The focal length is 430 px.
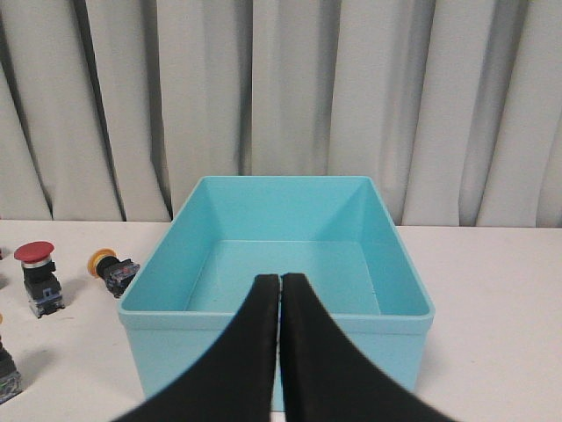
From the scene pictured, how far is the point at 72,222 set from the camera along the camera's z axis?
0.687 meters

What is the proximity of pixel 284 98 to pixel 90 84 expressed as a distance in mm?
274

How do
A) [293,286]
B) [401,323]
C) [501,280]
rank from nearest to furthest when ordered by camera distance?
[293,286]
[401,323]
[501,280]

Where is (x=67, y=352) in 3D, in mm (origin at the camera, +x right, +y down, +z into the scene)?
(-205, 148, 424)

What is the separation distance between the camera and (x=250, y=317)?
0.088 metres

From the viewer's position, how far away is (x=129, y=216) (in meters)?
0.693

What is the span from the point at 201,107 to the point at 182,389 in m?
0.565

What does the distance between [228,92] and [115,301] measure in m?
0.309

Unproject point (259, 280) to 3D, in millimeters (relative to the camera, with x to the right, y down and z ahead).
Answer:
(-5, 20, 108)

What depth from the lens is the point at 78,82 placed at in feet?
1.972

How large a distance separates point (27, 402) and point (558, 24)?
2.299 ft

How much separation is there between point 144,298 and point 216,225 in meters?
0.251

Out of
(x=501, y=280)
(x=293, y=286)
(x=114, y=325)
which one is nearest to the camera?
(x=293, y=286)

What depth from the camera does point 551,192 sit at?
65.6 cm

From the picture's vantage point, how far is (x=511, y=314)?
0.485 metres

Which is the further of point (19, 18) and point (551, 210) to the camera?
point (551, 210)

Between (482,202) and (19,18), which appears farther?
(482,202)

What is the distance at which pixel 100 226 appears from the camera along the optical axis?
0.674 metres

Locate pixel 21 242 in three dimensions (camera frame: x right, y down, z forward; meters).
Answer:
(-0.372, 0.060, 0.633)

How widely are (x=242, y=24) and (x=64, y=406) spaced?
479mm

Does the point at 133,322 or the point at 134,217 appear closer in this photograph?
the point at 133,322

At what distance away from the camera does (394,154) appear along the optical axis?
2.152 ft

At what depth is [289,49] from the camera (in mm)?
583
